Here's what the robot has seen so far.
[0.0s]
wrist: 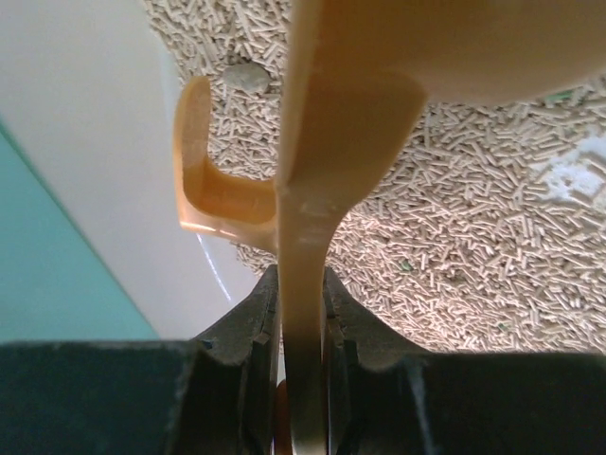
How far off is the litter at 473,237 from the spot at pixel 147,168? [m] 0.129
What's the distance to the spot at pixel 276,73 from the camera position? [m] 0.119
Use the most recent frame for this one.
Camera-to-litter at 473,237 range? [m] 0.135
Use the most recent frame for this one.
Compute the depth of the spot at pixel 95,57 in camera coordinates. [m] 0.117
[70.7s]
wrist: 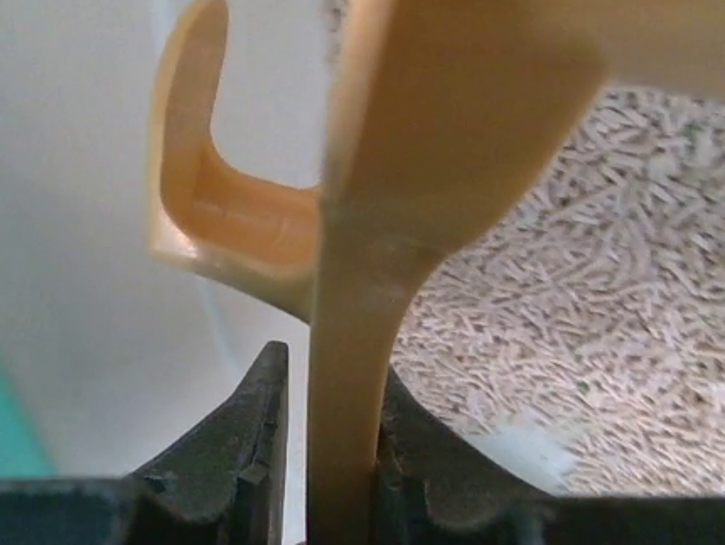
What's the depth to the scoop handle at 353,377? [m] 0.088
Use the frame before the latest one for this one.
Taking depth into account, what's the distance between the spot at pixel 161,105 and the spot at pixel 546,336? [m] 0.178
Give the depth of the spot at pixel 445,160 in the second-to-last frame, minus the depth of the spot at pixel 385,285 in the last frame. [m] 0.039
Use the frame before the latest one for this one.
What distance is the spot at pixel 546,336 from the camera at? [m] 0.149
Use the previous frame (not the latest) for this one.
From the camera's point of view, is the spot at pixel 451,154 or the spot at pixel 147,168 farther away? spot at pixel 147,168
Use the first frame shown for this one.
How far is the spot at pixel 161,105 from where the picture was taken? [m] 0.139
